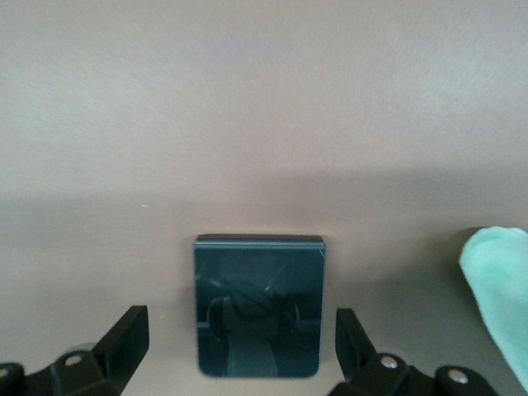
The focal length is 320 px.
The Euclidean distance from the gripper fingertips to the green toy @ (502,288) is 5.0 in.
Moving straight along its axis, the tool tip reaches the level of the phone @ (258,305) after 0.6 in.
